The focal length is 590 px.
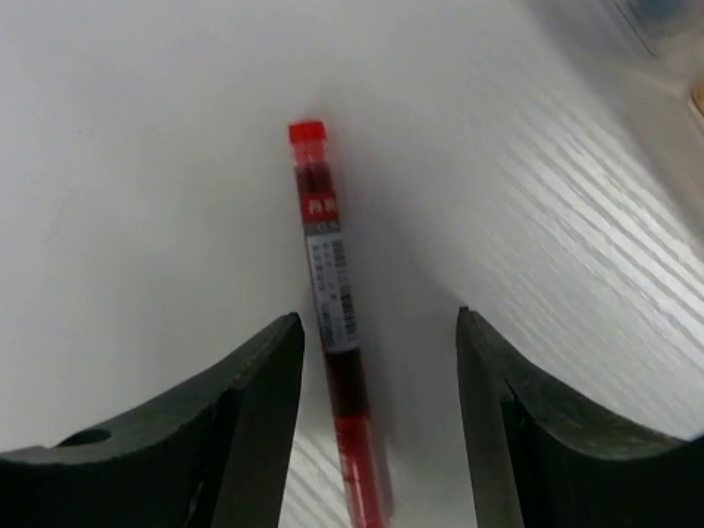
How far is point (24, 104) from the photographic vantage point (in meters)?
0.17

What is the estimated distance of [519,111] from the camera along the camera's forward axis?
5.57 inches

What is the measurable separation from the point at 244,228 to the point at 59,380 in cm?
7.2

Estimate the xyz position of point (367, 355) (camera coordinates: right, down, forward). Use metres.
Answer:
(0.004, 0.024, 0.156)

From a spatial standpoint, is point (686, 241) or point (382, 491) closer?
point (686, 241)

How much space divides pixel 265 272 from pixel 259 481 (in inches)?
2.53

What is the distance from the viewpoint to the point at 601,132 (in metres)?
0.14

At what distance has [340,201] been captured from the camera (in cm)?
15.3

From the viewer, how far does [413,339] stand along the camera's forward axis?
153 mm

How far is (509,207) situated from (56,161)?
12.4cm

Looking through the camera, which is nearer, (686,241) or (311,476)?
(686,241)

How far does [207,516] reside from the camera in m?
0.08

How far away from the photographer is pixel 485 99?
0.469 feet

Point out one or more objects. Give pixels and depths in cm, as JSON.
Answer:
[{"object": "white table", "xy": [102, 68], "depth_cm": 16.2}]

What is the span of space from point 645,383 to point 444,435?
0.174 ft

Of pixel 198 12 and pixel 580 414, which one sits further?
pixel 198 12

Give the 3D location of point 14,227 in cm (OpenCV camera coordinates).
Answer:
(-9.6, -1.1, 17.2)

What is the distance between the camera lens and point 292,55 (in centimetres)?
15.1
